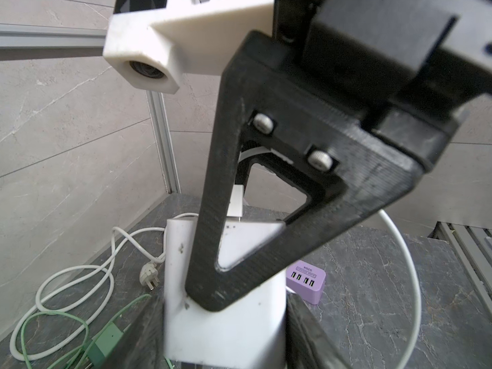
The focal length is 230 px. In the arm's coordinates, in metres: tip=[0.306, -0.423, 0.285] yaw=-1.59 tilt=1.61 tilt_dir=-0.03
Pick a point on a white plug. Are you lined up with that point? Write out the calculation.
White plug: at (149, 281)
Where the gripper would land if lowered straight down: (223, 313)
Gap right in the picture: about -0.169 m
Gap up in the picture: about 0.262 m
Picture right, in the arm's axes = (cos(yaw), sin(yaw)) = (cos(-1.59), sin(-1.59)) = (-0.019, -1.000)
Picture up, in the arm's axes = (-sin(yaw), cos(yaw)) = (1.000, -0.019)
Move = gap right * picture right + gap up * picture up = -0.169 * (-0.019, -1.000) + 0.262 * (1.000, -0.019) = (0.265, 0.164) m
Target = tip + move = (0.306, -0.423) + (0.265, 0.164) = (0.571, -0.259) m
Distance to move = sqrt(0.265^2 + 0.164^2) = 0.312 m
Lined up (within 0.02 m)? 0.312 >= 0.02, so no
